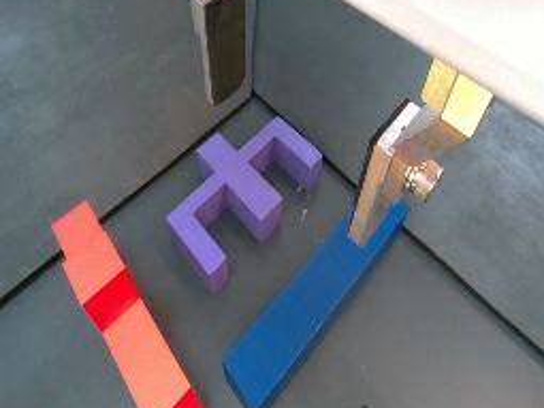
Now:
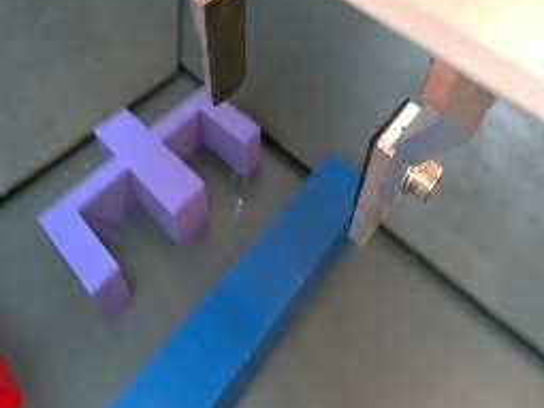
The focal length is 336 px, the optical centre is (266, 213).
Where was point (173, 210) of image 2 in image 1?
[260, 217]
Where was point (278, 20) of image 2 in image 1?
[338, 67]
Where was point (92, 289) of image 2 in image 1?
[211, 272]
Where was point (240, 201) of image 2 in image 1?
[305, 212]
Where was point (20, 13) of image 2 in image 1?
[145, 60]
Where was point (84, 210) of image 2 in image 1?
[195, 212]
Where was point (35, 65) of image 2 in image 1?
[153, 98]
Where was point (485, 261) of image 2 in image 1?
[495, 273]
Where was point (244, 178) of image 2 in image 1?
[307, 192]
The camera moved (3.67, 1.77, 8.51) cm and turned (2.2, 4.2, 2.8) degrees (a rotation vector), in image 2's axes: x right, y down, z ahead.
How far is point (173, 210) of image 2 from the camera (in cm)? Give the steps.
In image 1: (260, 217)
Lens distortion: small
Without the rotation = (260, 217) rotated by (-2.2, -4.2, -2.8) degrees = (236, 231)
Shift in x = 236 − 173 = 63 px
Pixels from centre = 236 − 266 = -30 px
Depth = (focal length × move right − pixels from centre × move ahead) ÷ shift = (336 × 3.67 − (-30) × 8.51) ÷ 63 = (1233.12 − (-255.3)) ÷ 63 = 1488.42 ÷ 63 = 23.6 cm
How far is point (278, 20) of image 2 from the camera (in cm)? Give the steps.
In image 1: (338, 67)
Lens distortion: small, but non-square pixels can throw off triangulation
Depth ≈ 29.8 cm
